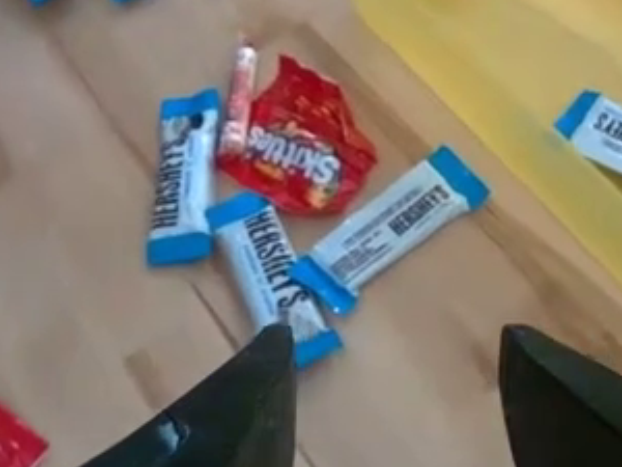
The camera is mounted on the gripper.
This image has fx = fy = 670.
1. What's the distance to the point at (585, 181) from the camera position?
I'd estimate 247mm.
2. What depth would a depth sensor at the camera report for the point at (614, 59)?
Roughly 330mm from the viewpoint.
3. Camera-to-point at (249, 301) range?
Depth: 302mm.
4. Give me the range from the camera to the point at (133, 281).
That's 327mm.
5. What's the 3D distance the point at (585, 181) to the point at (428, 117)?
Just about 107mm.
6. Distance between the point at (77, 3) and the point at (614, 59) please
Close to 313mm.
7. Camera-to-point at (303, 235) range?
Maybe 318mm.
